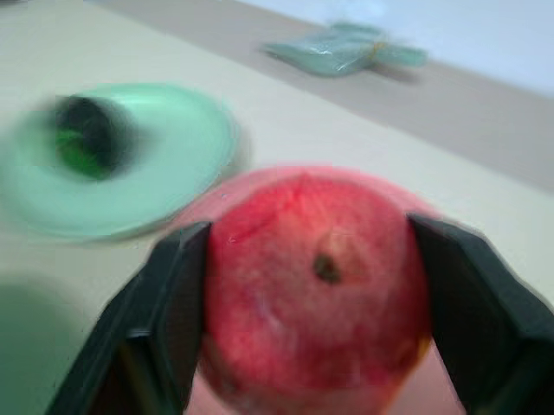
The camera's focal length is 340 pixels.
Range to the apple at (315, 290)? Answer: 7.8 centimeters.
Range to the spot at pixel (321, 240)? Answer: 8.5 centimeters.
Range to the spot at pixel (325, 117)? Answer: 35.9 centimeters.
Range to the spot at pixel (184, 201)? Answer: 25.5 centimeters.
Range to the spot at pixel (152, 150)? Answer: 30.7 centimeters.
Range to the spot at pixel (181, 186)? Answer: 27.0 centimeters.
